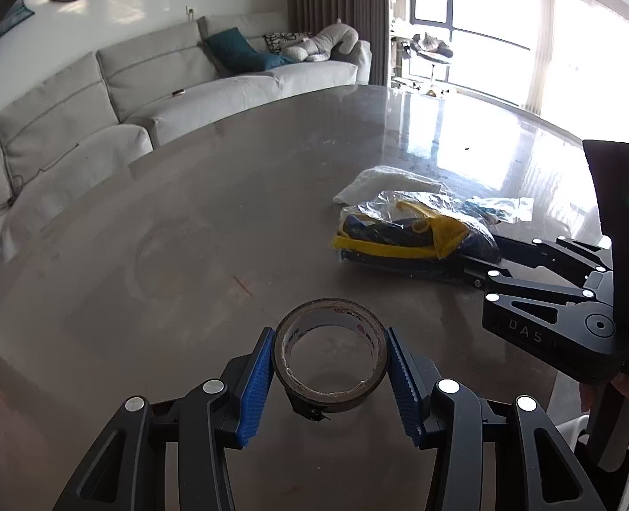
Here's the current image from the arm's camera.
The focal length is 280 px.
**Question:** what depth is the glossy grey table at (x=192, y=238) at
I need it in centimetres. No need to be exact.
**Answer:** Roughly 24 centimetres from the viewpoint.

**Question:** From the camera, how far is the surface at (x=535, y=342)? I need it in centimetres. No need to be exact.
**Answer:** 9 centimetres from the camera.

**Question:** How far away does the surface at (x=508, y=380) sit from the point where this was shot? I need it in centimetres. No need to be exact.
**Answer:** It's 13 centimetres away.

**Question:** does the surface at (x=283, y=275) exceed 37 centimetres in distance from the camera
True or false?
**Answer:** False.

